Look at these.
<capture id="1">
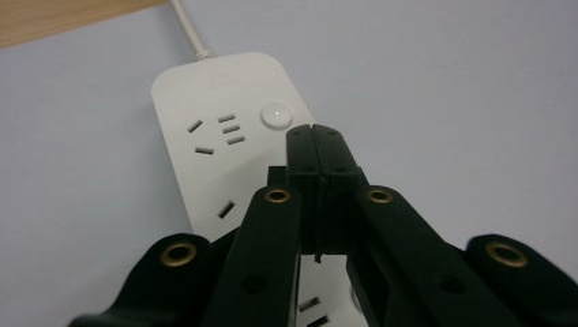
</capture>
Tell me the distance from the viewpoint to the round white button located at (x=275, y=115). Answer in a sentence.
Seen from the camera, the round white button located at (x=275, y=115) lies at a depth of 5.4 in.
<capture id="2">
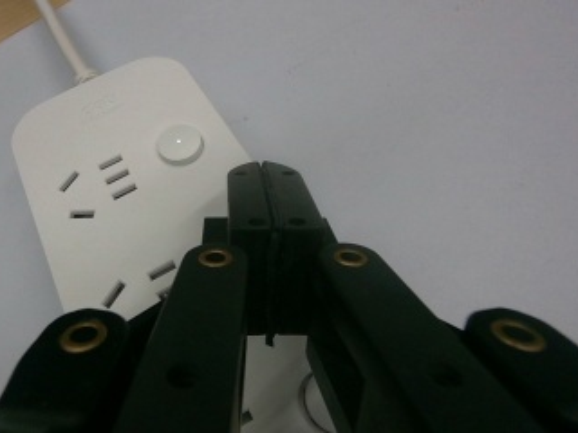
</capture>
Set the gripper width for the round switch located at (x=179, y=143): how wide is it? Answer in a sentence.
To fit around the round switch located at (x=179, y=143), the fingers should spread 0.6 in.
